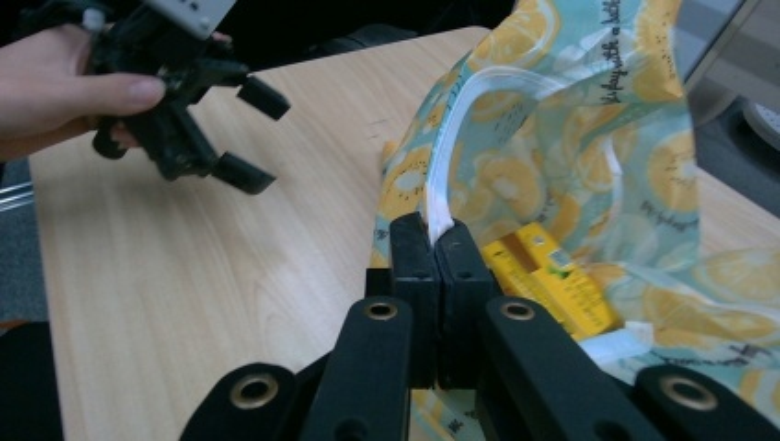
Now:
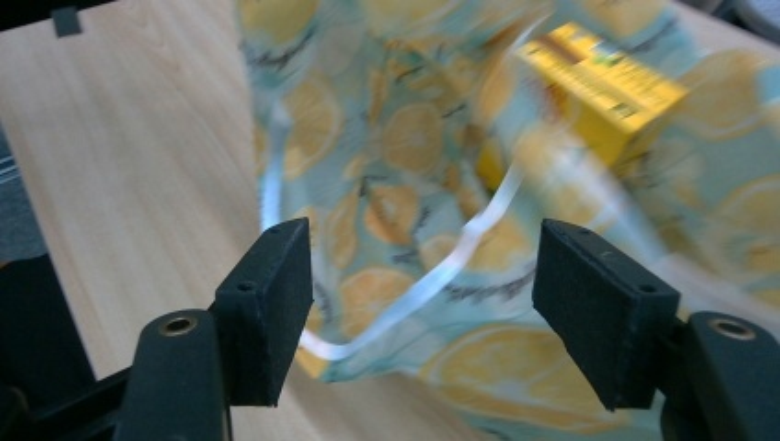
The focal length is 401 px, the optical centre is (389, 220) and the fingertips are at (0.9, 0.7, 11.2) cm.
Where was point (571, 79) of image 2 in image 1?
[522, 291]
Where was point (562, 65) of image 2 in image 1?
[517, 273]
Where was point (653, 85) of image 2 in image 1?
[594, 304]
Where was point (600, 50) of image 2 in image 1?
[554, 259]
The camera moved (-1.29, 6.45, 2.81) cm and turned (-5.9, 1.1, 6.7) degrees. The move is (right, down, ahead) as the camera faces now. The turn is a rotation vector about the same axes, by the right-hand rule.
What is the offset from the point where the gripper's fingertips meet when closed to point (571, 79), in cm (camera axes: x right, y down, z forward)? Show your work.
Same point in image 1: (522, 291)
Lens distortion: small
Corrected for the turn = (522, 291) rotated by (5.9, -1.1, -6.7) degrees = (517, 234)
Shift in y = 234 − 79 = 155 px
Pixels from centre = 234 − 220 = 14 px
Depth = (focal length × move down − pixels from centre × move ahead) / shift = (401 × 6.45 − 14 × 2.81) / 155 = (2586.45 − 39.34) / 155 = 2547.11 / 155 = 16.4 cm
Right of the camera = (x − centre x) × depth / focal length = (571 − 389) × 16.4 / 401 = 7.4 cm
Down from the camera = (y − centre y) × depth / focal length = (79 − 220) × 16.4 / 401 = -5.8 cm
Offset = (right, down, depth) − fingertips = (7.4, -5.8, 16.4) − (0.9, 0.7, 11.2) = (6.5, -6.5, 5.2) cm
Is that point where the fingertips would close? no
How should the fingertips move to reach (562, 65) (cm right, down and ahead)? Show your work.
Same point in image 1: (517, 273)
Lens distortion: small
Corrected for the turn = (517, 273) rotated by (5.9, -1.1, -6.7) degrees = (511, 217)
Shift in y = 217 − 65 = 152 px
Pixels from centre = 217 − 220 = -3 px
Depth = (focal length × move down − pixels from centre × move ahead) / shift = (401 × 6.45 − (-3) × 2.81) / 152 = (2586.45 − (-8.43)) / 152 = 2594.88 / 152 = 17.1 cm
Right of the camera = (x − centre x) × depth / focal length = (562 − 389) × 17.1 / 401 = 7.4 cm
Down from the camera = (y − centre y) × depth / focal length = (65 − 220) × 17.1 / 401 = -6.6 cm
Offset = (right, down, depth) − fingertips = (7.4, -6.6, 17.1) − (0.9, 0.7, 11.2) = (6.5, -7.3, 5.9) cm
Is that point where the fingertips would close? no
